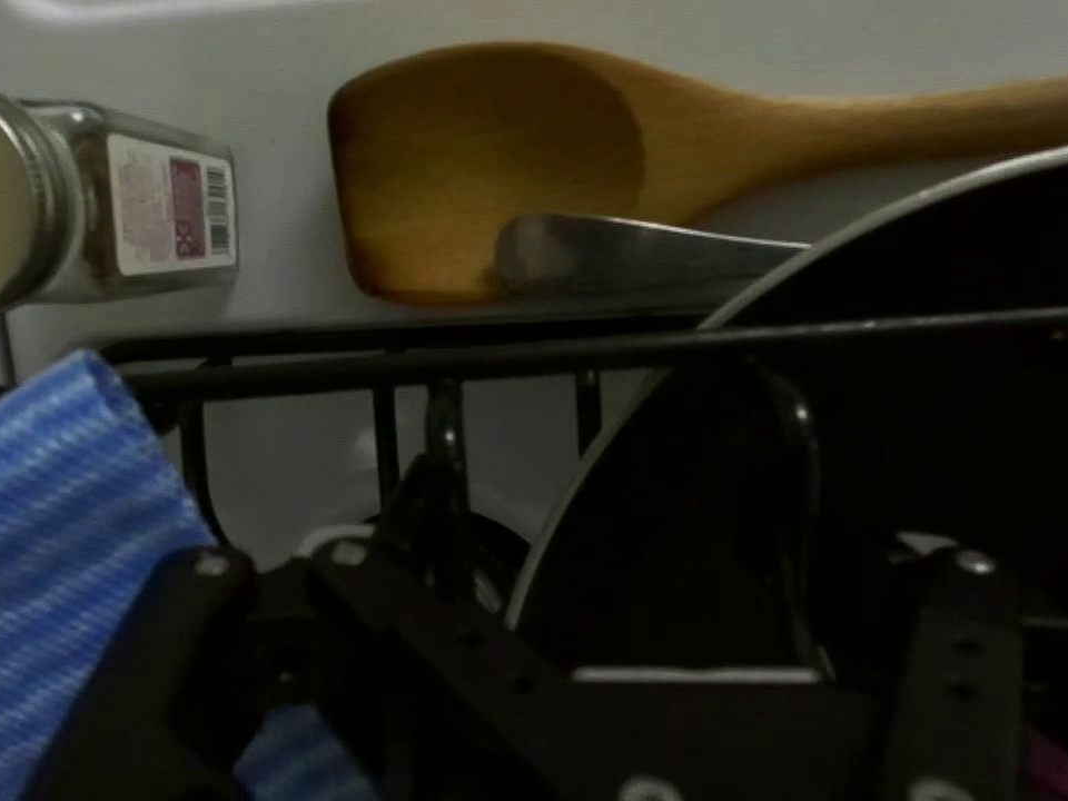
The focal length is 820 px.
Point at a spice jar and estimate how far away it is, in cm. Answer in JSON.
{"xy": [7, 201], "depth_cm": 15.0}
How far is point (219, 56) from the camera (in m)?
0.243
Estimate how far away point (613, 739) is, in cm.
7.6
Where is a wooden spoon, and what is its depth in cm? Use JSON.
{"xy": [496, 131], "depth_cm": 22.4}
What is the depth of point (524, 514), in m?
0.260
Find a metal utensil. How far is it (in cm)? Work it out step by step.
Pixel: (565, 254)
Endpoints: (648, 290), (653, 224)
Size in the image = √((653 − 648)² + (290 − 224)²) = 66 px
Real size ≈ 1.8 cm
Distance = focal length × real size ÷ size in the image = 820 × 1.8 ÷ 66 = 22.4 cm
